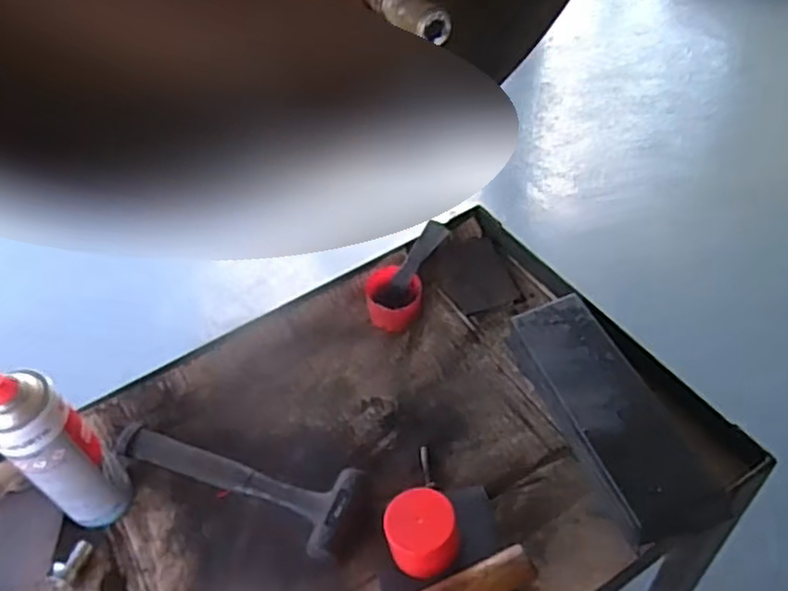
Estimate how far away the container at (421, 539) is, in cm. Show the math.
Edges: (420, 487), (420, 579)
Physical span ≈ 8.6 cm
Span in pixels = 579 - 487 = 92 px
Focal length ≈ 690 px
Depth = focal length * physical span / span in pixels = 690 * 8.6 / 92 = 64.5 cm
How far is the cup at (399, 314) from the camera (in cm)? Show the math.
Edges: (392, 264), (392, 333)
Physical span ≈ 8.2 cm
Span in pixels = 333 - 264 = 69 px
Depth = focal length * physical span / span in pixels = 690 * 8.2 / 69 = 82.0 cm
